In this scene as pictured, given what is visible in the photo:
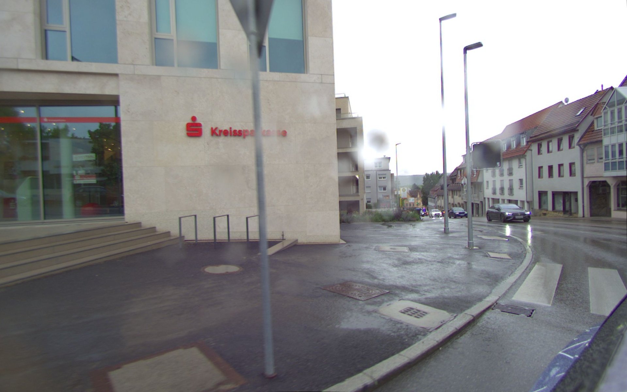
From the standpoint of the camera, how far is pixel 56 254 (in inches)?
238

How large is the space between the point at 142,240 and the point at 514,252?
10.1m

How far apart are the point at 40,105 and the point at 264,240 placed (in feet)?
26.0

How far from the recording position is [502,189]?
50.3 m

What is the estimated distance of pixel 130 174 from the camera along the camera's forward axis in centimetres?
911

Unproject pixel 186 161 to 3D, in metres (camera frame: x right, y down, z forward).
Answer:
(-3.59, -0.85, 9.47)

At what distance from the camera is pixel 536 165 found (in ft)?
131

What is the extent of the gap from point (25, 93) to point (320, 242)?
9.14m

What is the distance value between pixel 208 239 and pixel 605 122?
113 feet

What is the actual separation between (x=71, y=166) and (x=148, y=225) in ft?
122

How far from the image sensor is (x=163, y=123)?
928cm

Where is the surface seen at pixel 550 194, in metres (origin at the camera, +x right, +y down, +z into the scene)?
(27.57, 0.22, 37.00)

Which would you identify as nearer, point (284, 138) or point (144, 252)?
point (144, 252)

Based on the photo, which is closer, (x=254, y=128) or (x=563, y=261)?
(x=563, y=261)

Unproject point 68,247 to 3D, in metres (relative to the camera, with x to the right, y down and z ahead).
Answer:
(-4.84, 1.07, 6.51)

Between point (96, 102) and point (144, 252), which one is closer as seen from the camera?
point (144, 252)

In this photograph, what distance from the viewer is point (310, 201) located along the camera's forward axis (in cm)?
1038

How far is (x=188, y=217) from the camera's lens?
31.0 feet

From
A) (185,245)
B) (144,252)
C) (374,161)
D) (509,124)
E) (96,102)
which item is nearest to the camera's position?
(144,252)

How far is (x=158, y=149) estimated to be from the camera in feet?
30.2

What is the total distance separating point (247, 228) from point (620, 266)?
28.8 feet

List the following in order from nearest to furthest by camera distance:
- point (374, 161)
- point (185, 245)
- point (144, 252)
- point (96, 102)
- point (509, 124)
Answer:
point (144, 252), point (185, 245), point (96, 102), point (509, 124), point (374, 161)

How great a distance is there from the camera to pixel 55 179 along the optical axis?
127 ft
